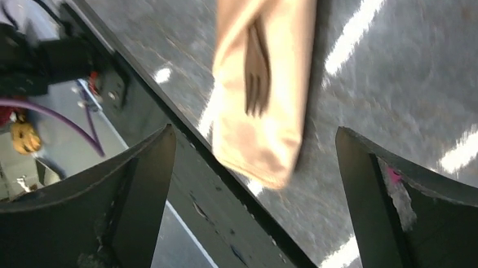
Judging by eye, the dark brown fork is 10 in from the camera.
